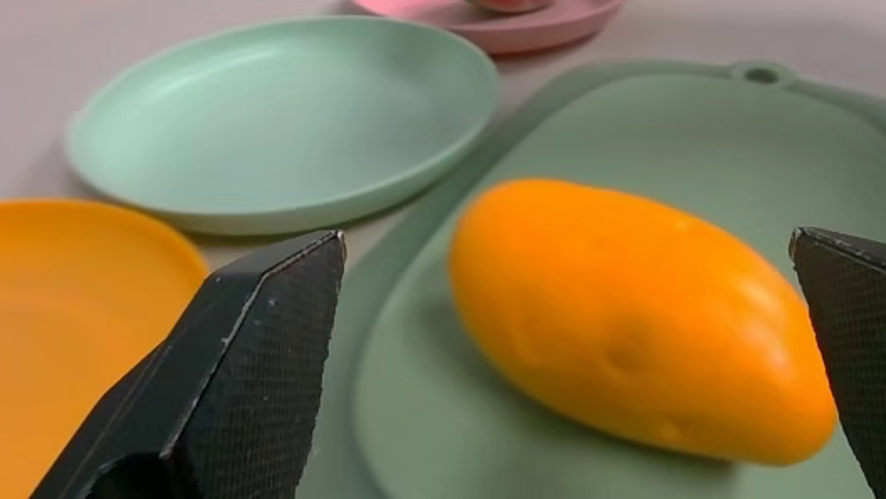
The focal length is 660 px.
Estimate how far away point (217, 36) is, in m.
0.379
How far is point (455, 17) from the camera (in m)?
0.436
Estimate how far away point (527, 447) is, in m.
0.173
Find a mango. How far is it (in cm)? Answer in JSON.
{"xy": [643, 315], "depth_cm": 14.8}
